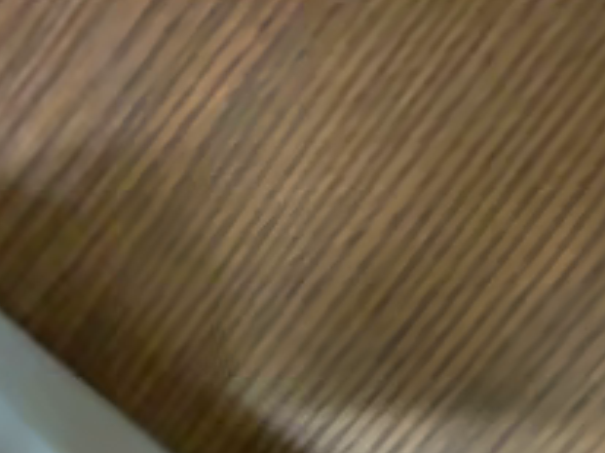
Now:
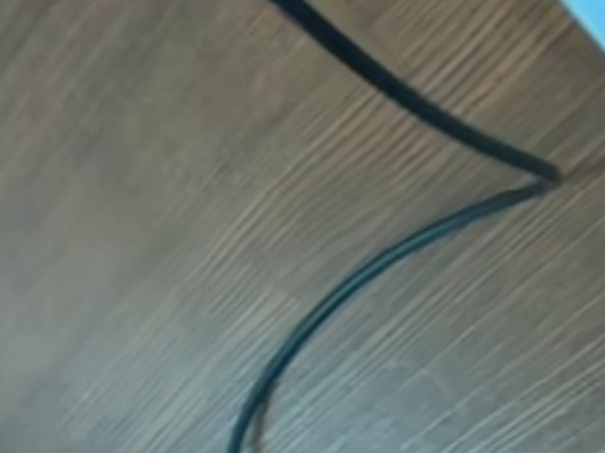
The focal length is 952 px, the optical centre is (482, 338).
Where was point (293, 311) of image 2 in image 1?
out of view
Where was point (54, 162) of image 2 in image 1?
out of view
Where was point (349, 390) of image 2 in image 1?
out of view
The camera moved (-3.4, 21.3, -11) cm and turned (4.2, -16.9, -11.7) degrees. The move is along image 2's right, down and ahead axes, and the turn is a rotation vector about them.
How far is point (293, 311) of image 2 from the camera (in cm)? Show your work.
Same point in image 1: out of view, so can't triangulate
Depth by eye: about 30.4 cm
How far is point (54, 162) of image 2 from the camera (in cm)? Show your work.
Same point in image 1: out of view, so can't triangulate
Depth by eye: about 34.5 cm
